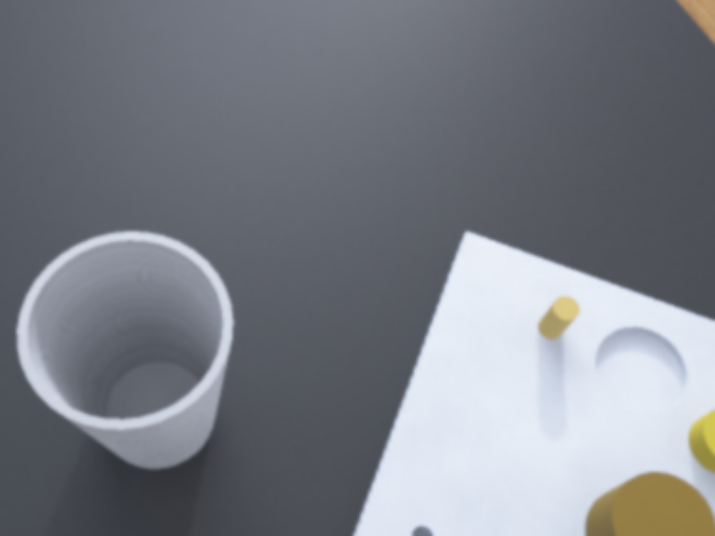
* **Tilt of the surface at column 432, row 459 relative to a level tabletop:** 0°
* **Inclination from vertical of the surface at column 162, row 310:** 6°
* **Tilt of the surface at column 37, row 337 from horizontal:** 83°
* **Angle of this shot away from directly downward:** 27°
